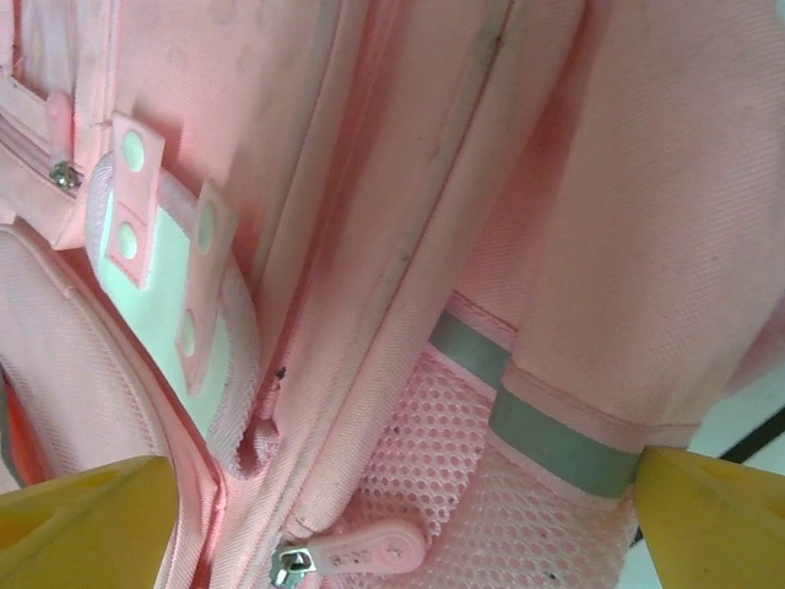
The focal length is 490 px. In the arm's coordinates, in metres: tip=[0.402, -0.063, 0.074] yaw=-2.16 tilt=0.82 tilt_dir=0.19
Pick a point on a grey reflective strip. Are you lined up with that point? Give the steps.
Grey reflective strip: at (590, 465)
Going straight down, the gripper lands at: (471, 451)
Gap right in the image ≈ 0.029 m
Gap up in the image ≈ 0.003 m
Image right, in the arm's axes = (cos(yaw), sin(yaw)) = (cos(-2.16), sin(-2.16)) = (-0.556, -0.831)
Image up, in the arm's axes = (-sin(yaw), cos(yaw)) = (0.831, -0.556)
Move = gap right × image right + gap up × image up = 0.029 × (-0.556, -0.831) + 0.003 × (0.831, -0.556) = (-0.014, -0.026) m
Goal = tip + move = (0.402, -0.063) + (-0.014, -0.026) = (0.388, -0.089) m
Length of the move = √((-0.014)² + (-0.026)²) = 0.030 m
Lined up (within 0.02 m)? 0.030 ≥ 0.02, so no
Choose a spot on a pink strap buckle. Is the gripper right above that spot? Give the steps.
Pink strap buckle: at (211, 238)
Going straight down, the gripper lands at: (471, 451)
Gap right in the image ≈ -0.054 m
Gap up in the image ≈ 0.053 m
Image right, in the arm's axes = (cos(yaw), sin(yaw)) = (cos(-2.16), sin(-2.16)) = (-0.556, -0.831)
Image up, in the arm's axes = (-sin(yaw), cos(yaw)) = (0.831, -0.556)
Move = gap right × image right + gap up × image up = -0.054 × (-0.556, -0.831) + 0.053 × (0.831, -0.556) = (0.074, 0.015) m
Goal = tip + move = (0.402, -0.063) + (0.074, 0.015) = (0.476, -0.048) m
Length of the move = √(0.074² + 0.015²) = 0.076 m
Lined up (within 0.02 m)? 0.076 ≥ 0.02, so no
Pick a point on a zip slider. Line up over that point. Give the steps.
Zip slider: at (388, 546)
Going straight down, the gripper lands at: (471, 451)
Gap right in the image ≈ -0.018 m
Gap up in the image ≈ -0.023 m
Image right, in the arm's axes = (cos(yaw), sin(yaw)) = (cos(-2.16), sin(-2.16)) = (-0.556, -0.831)
Image up, in the arm's axes = (-sin(yaw), cos(yaw)) = (0.831, -0.556)
Move = gap right × image right + gap up × image up = -0.018 × (-0.556, -0.831) + (-0.023) × (0.831, -0.556) = (-0.009, 0.028) m
Goal = tip + move = (0.402, -0.063) + (-0.009, 0.028) = (0.393, -0.035) m
Length of the move = √((-0.009)² + 0.028²) = 0.029 m
Already lined up (within 0.02 m)? 0.029 ≥ 0.02, so no
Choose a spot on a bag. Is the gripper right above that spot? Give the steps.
Bag: at (394, 264)
Going straight down, the gripper lands at: (471, 451)
Gap right in the image ≈ -0.004 m
Gap up in the image ≈ 0.043 m
Image right, in the arm's axes = (cos(yaw), sin(yaw)) = (cos(-2.16), sin(-2.16)) = (-0.556, -0.831)
Image up, in the arm's axes = (-sin(yaw), cos(yaw)) = (0.831, -0.556)
Move = gap right × image right + gap up × image up = -0.004 × (-0.556, -0.831) + 0.043 × (0.831, -0.556) = (0.038, -0.021) m
Goal = tip + move = (0.402, -0.063) + (0.038, -0.021) = (0.440, -0.084) m
Length of the move = √(0.038² + (-0.021)²) = 0.043 m
Lined up (within 0.02 m)? 0.043 ≥ 0.02, so no
